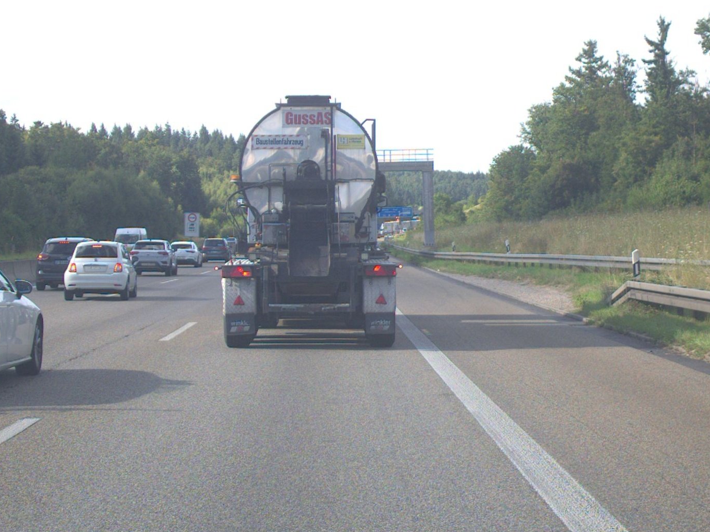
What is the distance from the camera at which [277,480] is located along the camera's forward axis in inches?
442

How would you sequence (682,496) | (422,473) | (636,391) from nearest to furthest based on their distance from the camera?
(682,496) → (422,473) → (636,391)

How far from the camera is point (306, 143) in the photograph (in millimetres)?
25002

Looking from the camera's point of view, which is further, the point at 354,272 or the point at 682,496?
the point at 354,272

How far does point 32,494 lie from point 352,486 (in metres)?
1.94

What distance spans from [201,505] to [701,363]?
12667 mm

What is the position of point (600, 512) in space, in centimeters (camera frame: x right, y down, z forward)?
(137, 137, 986)

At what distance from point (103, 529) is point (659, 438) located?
5.60 m

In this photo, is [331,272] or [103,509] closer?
[103,509]

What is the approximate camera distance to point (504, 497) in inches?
410

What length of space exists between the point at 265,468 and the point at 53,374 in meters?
8.73

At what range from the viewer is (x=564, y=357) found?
22868 mm

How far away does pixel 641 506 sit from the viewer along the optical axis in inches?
401

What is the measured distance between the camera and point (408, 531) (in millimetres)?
9233

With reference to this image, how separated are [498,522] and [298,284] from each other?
1498cm

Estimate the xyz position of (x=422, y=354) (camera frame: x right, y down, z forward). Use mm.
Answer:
(892, 1161, 23354)

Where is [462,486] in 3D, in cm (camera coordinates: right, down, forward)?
(67, 137, 1105)

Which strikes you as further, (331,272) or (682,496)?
(331,272)

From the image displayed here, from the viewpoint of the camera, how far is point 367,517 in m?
9.70

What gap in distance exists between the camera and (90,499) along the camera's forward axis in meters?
10.5

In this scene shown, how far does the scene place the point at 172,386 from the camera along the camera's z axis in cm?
1836

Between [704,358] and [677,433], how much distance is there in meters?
9.26

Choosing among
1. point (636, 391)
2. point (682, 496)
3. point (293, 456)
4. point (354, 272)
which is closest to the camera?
point (682, 496)
